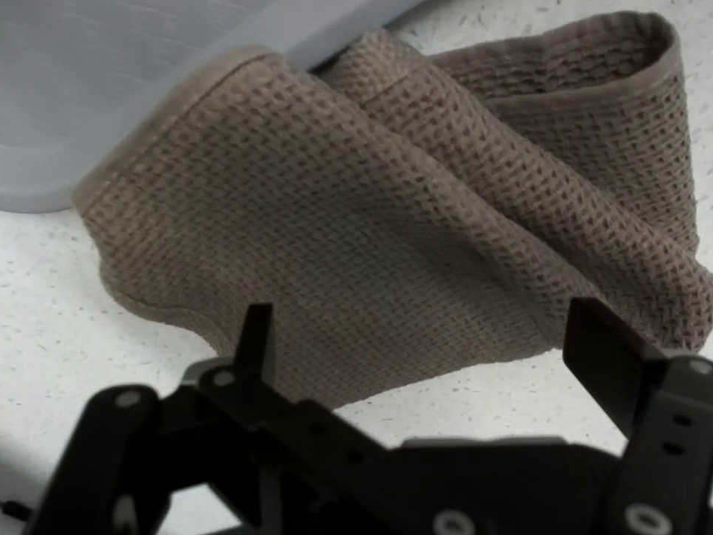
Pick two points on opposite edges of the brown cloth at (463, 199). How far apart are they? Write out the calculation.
Actual size ~ 20.4 cm
Endpoints: (101, 257), (690, 164)
Apparent size = sqrt((690 - 101)**2 + (257 - 164)**2) = 596 px
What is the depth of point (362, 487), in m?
0.077
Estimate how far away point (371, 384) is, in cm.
25.4
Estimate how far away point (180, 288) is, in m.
0.214
